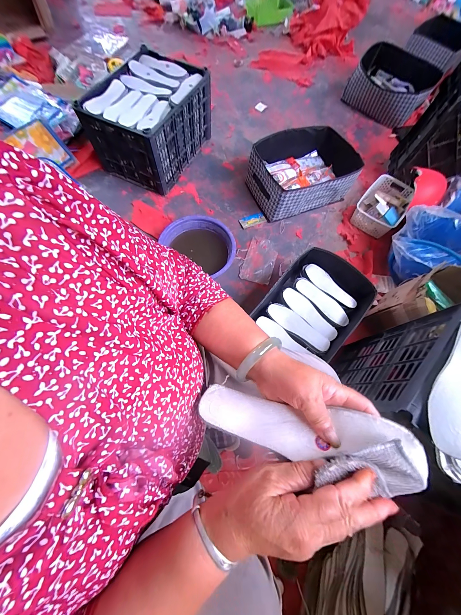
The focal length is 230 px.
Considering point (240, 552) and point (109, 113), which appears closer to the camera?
point (240, 552)

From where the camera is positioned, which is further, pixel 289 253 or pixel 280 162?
pixel 280 162

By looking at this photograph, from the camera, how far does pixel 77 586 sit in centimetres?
18.2

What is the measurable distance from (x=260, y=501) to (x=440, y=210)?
3.821ft

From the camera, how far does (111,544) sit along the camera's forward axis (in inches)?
7.91

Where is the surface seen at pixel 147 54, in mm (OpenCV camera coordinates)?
(-417, -1268, 1138)

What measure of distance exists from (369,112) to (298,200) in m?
1.046

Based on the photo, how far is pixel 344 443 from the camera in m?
0.237

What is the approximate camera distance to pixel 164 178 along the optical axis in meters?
1.089

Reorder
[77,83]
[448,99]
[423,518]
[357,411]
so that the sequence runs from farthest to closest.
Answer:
[77,83], [448,99], [423,518], [357,411]

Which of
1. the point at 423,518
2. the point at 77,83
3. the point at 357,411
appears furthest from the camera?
the point at 77,83

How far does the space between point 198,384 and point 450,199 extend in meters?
1.280

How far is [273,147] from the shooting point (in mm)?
1074

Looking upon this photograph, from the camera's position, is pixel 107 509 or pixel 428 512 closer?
pixel 107 509

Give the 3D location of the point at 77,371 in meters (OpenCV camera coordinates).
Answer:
(-0.114, 0.048, 0.169)

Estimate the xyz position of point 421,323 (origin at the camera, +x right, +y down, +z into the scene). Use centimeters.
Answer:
(44.8, 3.8, 53.2)

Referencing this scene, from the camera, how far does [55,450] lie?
0.164 m

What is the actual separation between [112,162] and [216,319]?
120.8cm

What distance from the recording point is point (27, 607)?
14.9 centimetres

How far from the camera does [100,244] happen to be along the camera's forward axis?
0.187 meters

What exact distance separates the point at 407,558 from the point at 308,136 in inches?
61.05

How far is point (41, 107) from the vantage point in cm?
116.7

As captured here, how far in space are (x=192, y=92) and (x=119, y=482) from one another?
139.1 cm
